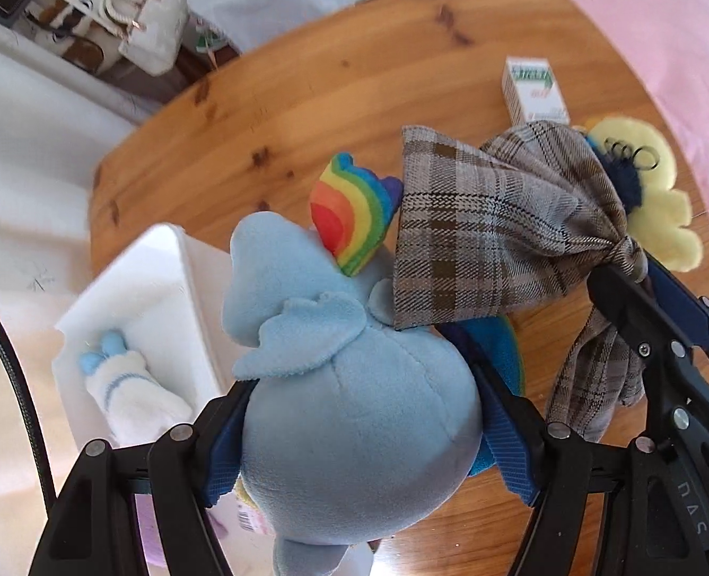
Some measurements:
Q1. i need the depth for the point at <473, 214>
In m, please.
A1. 0.099 meters

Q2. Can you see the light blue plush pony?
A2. yes

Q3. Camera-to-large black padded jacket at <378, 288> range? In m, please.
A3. The camera can't see the large black padded jacket from here.

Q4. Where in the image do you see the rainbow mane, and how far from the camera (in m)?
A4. <353, 212>, 0.099 meters

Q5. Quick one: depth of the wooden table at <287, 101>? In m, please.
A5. 0.249 meters

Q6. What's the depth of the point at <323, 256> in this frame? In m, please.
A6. 0.101 meters

